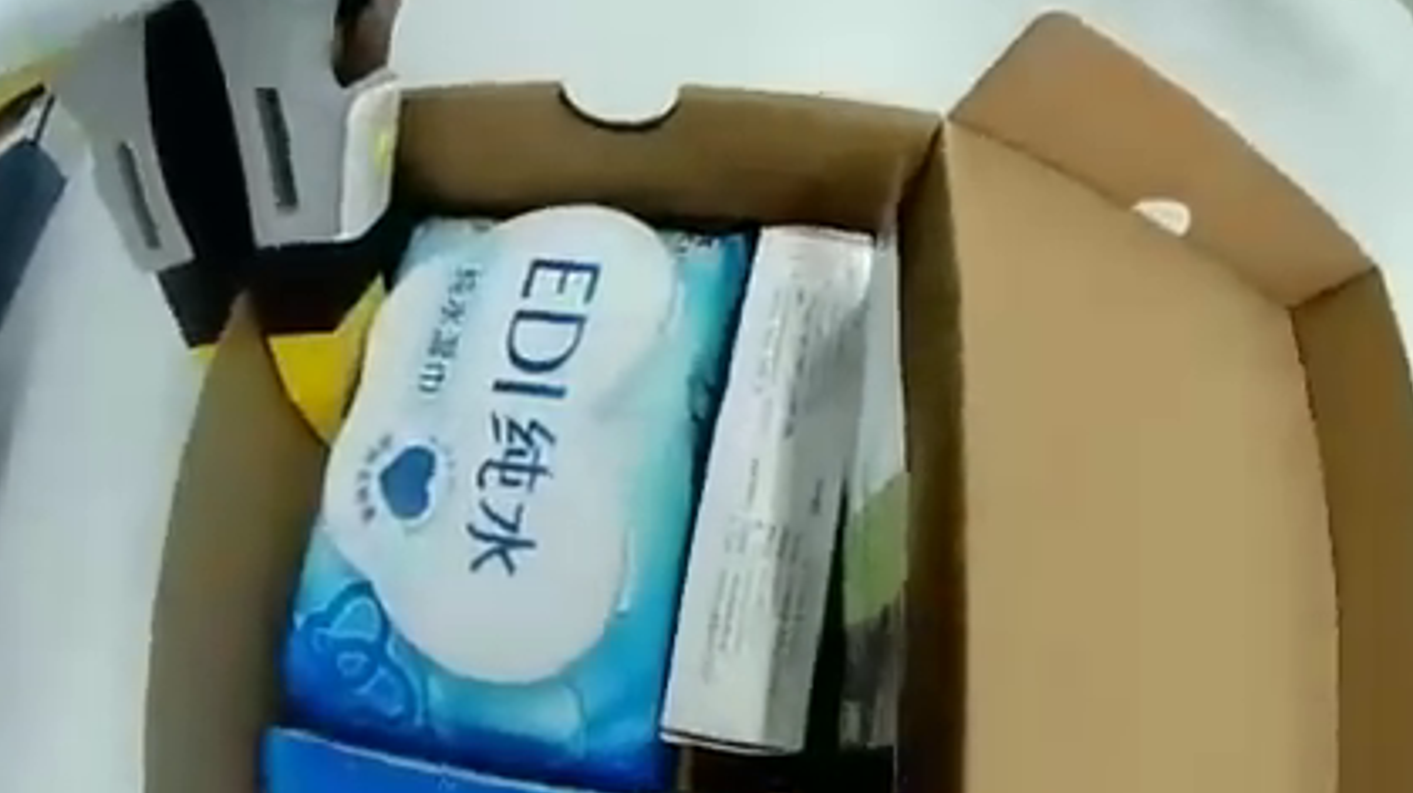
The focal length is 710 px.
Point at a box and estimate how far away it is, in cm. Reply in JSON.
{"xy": [784, 430], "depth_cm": 14.6}
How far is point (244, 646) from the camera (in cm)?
12.2
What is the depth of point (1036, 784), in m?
0.11
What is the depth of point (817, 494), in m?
0.14
